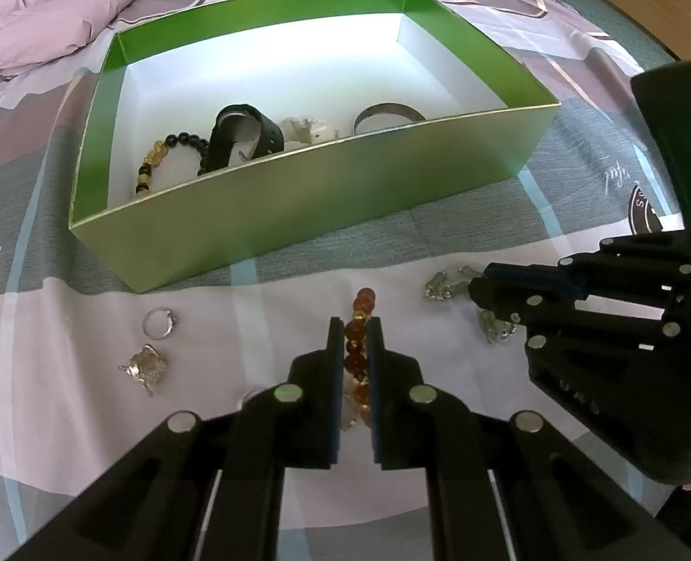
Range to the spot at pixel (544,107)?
6.4 inches
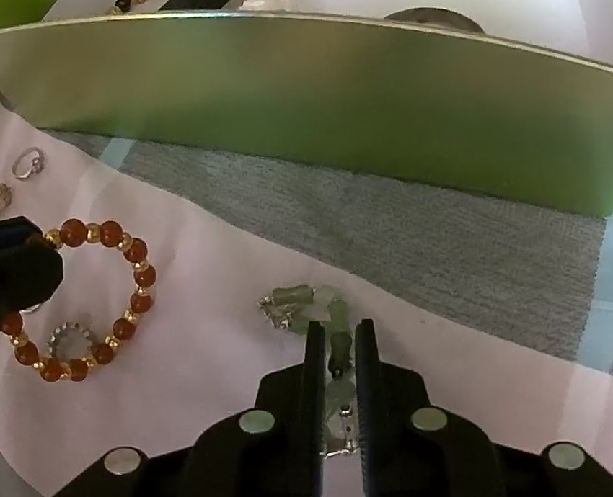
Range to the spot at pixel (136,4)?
8.9 inches
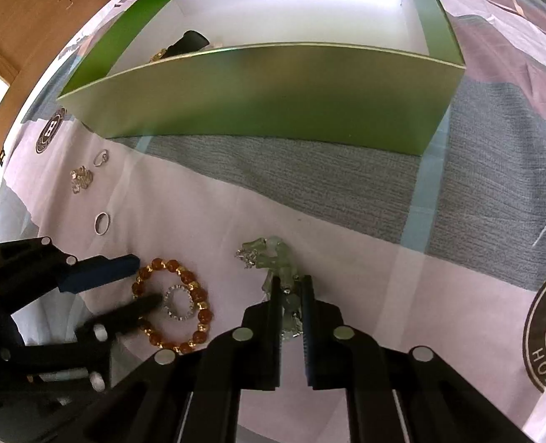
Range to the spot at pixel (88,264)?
5.0 inches
